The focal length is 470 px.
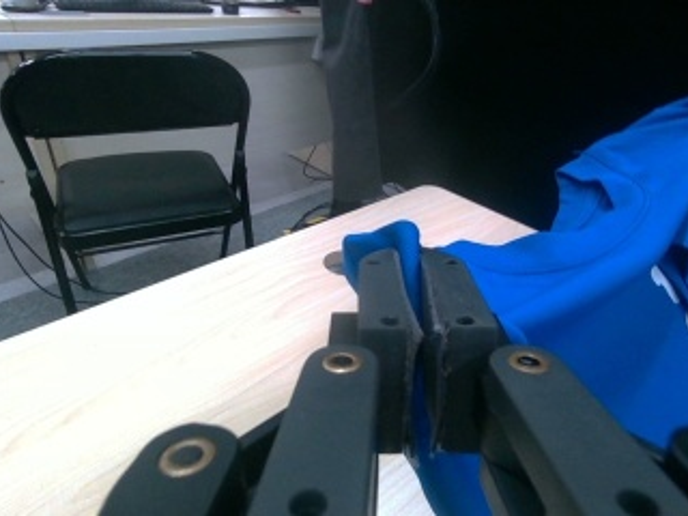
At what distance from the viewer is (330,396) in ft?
0.21

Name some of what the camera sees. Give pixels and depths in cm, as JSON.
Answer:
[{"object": "blue T-shirt", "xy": [607, 323], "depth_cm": 17.4}]

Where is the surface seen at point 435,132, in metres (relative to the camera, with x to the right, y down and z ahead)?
(0.279, -0.383, 1.411)

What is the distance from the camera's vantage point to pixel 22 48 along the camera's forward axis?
1138 mm

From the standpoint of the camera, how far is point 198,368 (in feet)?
1.23

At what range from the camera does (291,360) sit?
387 millimetres

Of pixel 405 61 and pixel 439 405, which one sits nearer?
pixel 439 405

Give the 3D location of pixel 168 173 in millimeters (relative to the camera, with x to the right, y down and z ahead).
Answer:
(-450, -219, 1221)

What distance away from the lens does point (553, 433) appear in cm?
5.5

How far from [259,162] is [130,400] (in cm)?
167.1

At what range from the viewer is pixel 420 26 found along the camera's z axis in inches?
52.18

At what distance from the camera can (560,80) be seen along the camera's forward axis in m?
1.06

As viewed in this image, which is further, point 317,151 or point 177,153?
point 317,151

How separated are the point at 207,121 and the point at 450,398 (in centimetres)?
101.9

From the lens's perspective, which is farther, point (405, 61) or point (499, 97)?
point (405, 61)

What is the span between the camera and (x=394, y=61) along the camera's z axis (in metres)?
1.45

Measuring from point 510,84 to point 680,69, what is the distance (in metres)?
0.38

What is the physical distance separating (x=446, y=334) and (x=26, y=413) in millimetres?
362
